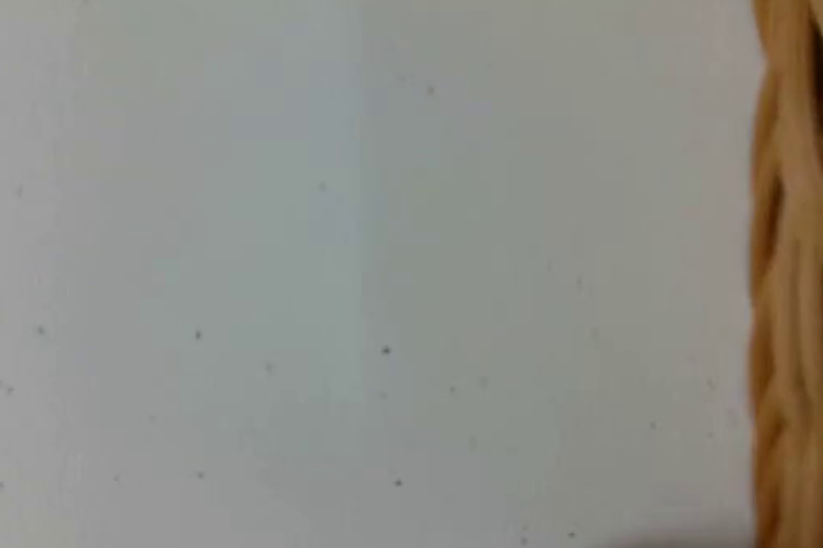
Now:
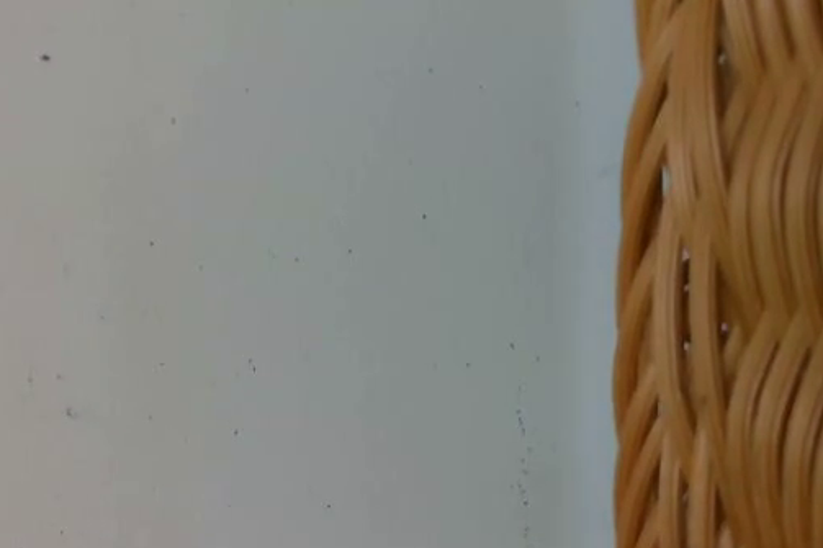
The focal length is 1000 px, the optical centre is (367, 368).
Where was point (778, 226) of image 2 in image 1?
moved
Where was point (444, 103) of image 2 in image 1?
out of view
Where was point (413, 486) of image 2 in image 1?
out of view
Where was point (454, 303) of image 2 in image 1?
out of view
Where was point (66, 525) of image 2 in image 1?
out of view
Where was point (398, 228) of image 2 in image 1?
out of view
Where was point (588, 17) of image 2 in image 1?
out of view
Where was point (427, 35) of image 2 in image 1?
out of view
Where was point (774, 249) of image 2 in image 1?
moved
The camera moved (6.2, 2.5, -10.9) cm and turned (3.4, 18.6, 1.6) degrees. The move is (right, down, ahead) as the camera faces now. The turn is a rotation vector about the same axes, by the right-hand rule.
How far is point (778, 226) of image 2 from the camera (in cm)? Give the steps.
In image 1: it moved, so can't triangulate
Depth ≈ 10.8 cm
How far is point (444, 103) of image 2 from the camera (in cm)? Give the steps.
In image 1: out of view, so can't triangulate
Depth ≈ 28.8 cm
